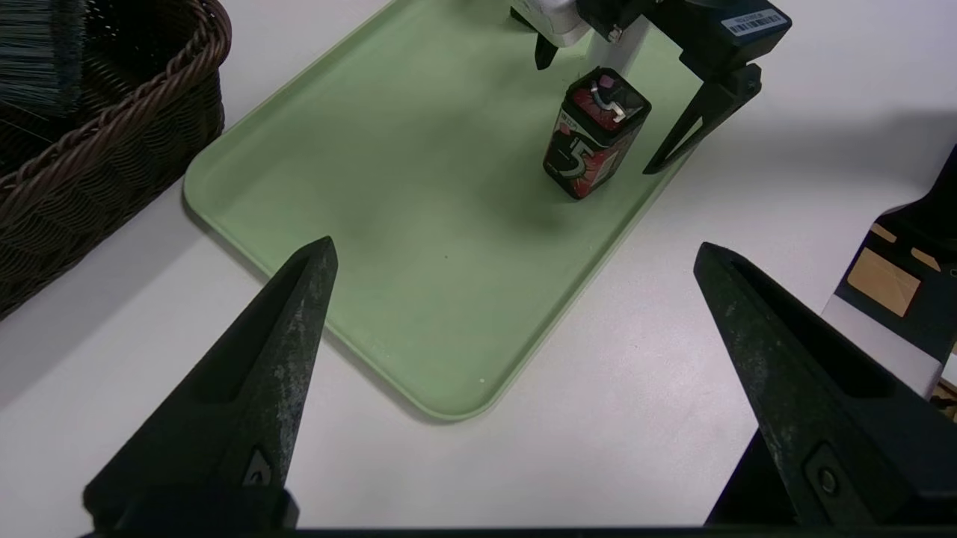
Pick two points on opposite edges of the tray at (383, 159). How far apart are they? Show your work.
Real span ~ 27.1 cm
Edges: (339, 44), (595, 271)
Apparent span = sqrt((595 - 339)**2 + (271 - 44)**2) = 342 px
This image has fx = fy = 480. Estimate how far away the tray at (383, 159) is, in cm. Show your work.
Distance = focal length * real span / apparent span = 480 * 27.1 / 342 = 38.0 cm
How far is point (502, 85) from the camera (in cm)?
38.8
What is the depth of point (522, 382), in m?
0.31
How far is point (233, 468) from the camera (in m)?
0.07
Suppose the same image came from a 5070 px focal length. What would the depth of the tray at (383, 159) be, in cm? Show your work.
Distance = focal length * real span / apparent span = 5070 * 27.1 / 342 = 401.7 cm
